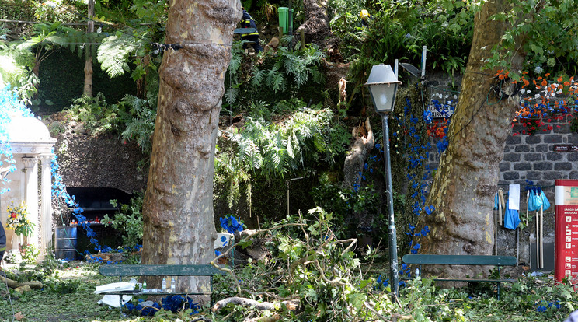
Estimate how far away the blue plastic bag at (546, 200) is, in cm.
2189.1
